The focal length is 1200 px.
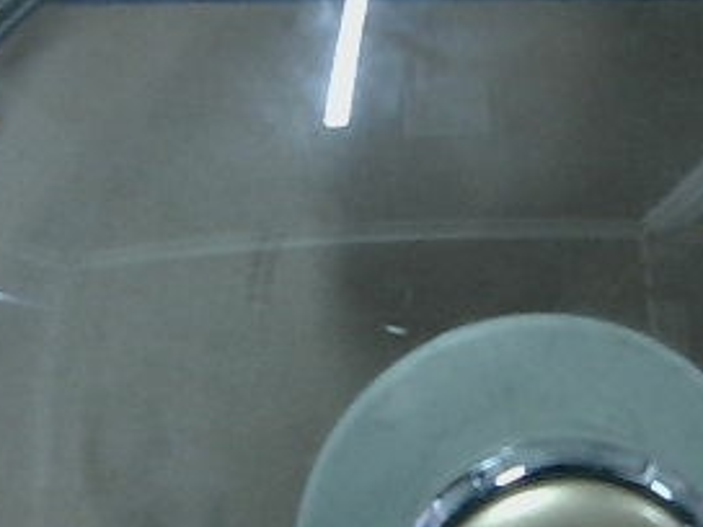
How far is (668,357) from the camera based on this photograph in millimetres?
169

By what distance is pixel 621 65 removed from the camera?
0.214 meters

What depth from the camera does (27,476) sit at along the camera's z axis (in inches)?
9.10

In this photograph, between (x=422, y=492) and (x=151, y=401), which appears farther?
(x=151, y=401)

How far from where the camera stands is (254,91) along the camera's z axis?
0.719 feet

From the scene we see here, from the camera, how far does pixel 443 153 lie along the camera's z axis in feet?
0.715

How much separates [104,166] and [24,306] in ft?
0.098

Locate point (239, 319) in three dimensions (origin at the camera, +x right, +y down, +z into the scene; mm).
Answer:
(-20, 10, 224)

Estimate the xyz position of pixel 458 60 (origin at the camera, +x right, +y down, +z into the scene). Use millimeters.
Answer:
(20, -37, 216)

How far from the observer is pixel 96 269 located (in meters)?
0.225

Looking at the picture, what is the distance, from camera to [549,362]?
0.559 ft

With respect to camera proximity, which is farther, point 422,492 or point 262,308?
point 262,308

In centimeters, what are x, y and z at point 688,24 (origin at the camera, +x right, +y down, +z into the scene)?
(6.2, -4.4, 21.2)

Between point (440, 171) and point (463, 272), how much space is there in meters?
0.019

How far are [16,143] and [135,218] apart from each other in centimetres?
2.5

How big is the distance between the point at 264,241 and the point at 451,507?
0.261 ft

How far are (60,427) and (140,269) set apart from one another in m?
0.033

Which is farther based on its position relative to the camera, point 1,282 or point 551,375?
point 1,282

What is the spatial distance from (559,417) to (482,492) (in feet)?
0.068

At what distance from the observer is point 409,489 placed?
0.577 feet

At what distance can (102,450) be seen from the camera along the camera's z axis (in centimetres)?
22.9
